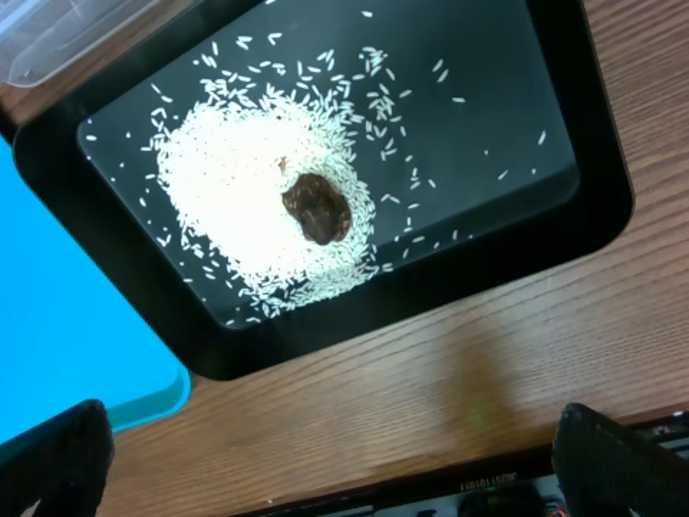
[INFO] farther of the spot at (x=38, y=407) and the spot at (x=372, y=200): the spot at (x=38, y=407)
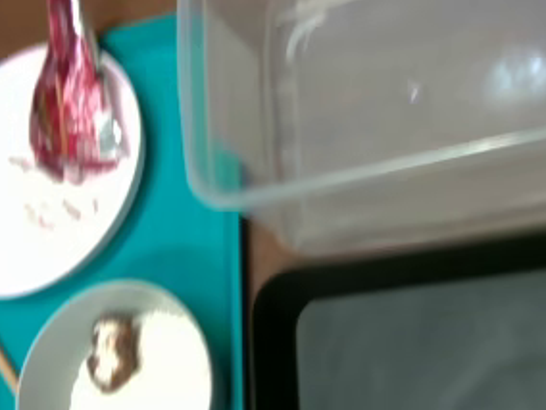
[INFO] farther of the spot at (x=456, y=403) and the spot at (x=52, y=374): the spot at (x=52, y=374)
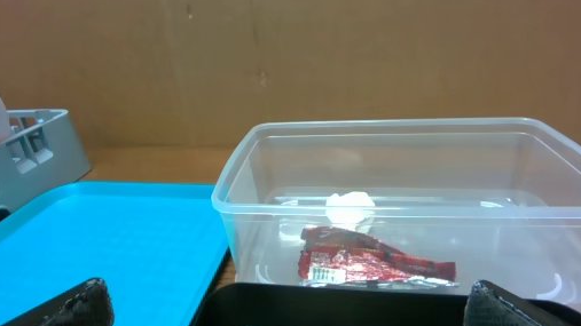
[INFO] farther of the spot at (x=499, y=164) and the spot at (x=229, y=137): the spot at (x=229, y=137)
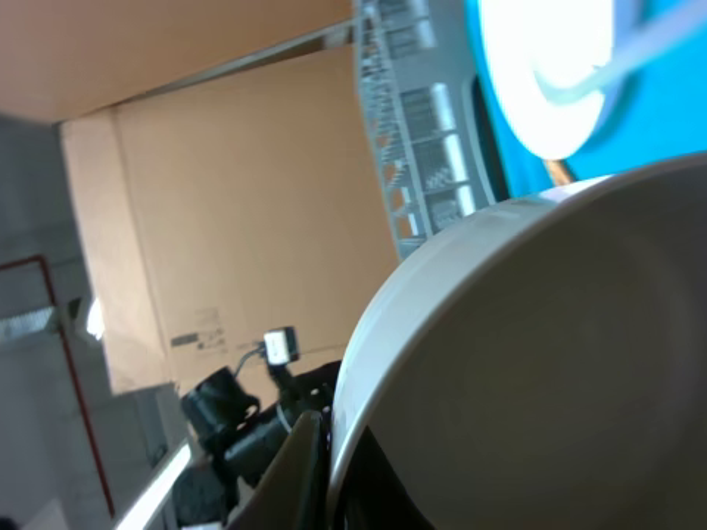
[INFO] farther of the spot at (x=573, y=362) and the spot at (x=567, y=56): the spot at (x=567, y=56)
